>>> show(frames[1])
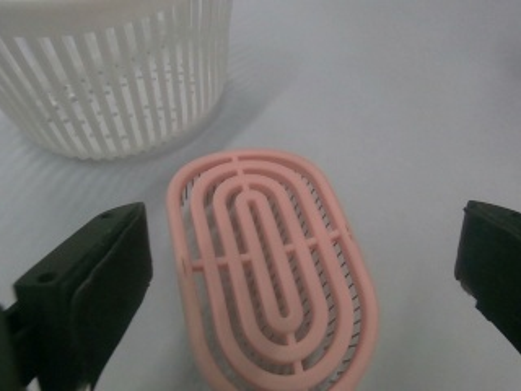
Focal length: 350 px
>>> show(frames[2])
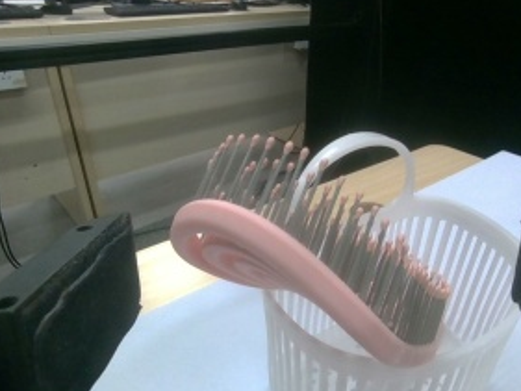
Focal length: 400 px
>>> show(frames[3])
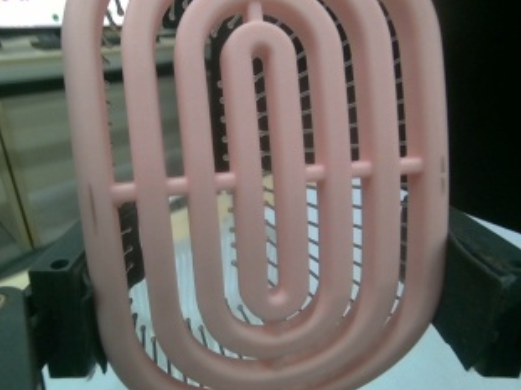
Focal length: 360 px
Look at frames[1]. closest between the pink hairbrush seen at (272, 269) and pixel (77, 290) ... Pixel (77, 290)
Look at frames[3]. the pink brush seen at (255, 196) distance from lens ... 2.5 in
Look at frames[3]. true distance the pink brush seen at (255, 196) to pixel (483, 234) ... 1.8 in
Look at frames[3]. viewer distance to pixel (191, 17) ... 2.4 in
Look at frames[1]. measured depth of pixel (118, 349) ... 5.7 in
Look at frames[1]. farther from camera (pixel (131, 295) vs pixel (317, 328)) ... Pixel (317, 328)
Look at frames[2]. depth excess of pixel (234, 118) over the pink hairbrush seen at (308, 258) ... 59.0 in
